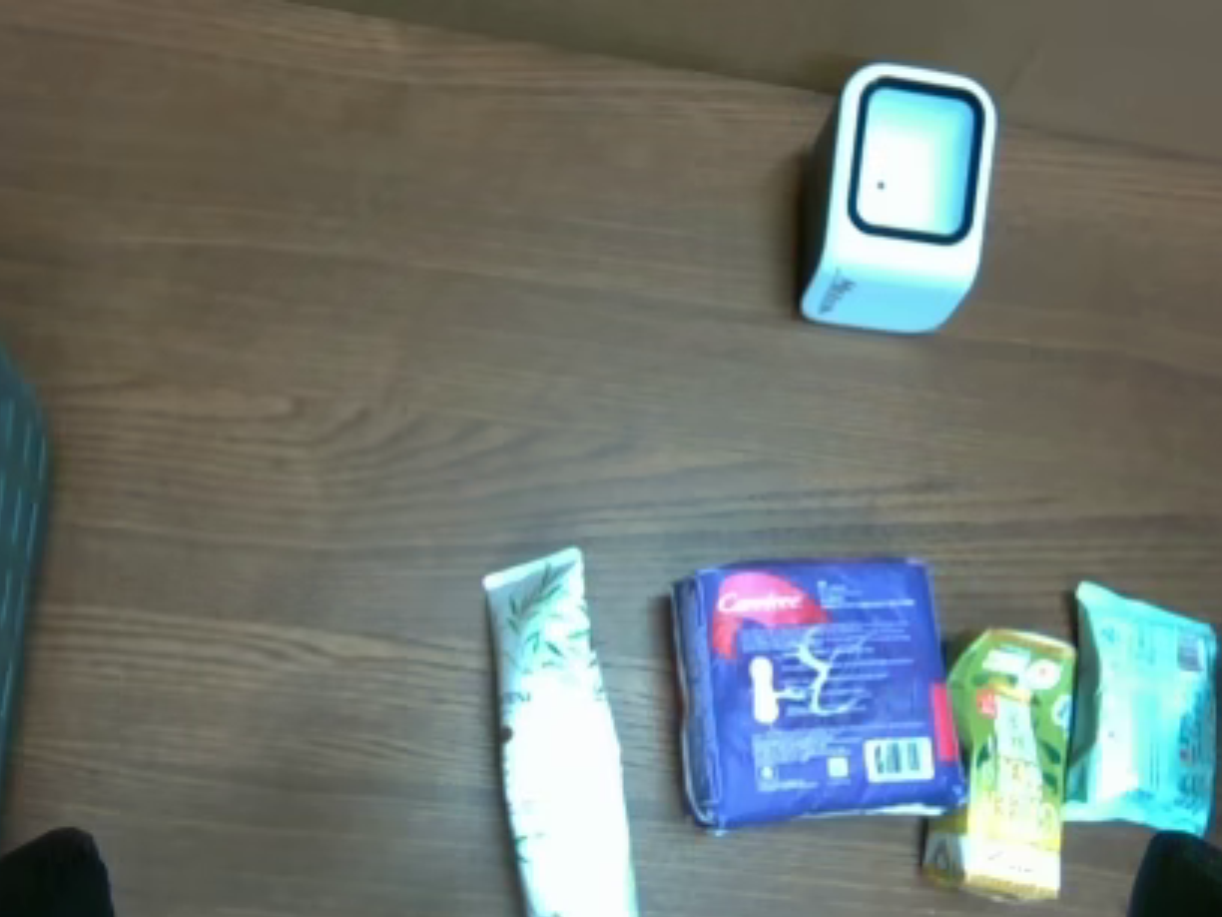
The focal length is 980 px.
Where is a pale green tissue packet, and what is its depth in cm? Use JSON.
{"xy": [1142, 777], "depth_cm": 51.2}
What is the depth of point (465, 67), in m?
0.584
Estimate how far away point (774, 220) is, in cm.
59.2
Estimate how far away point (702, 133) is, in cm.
59.9
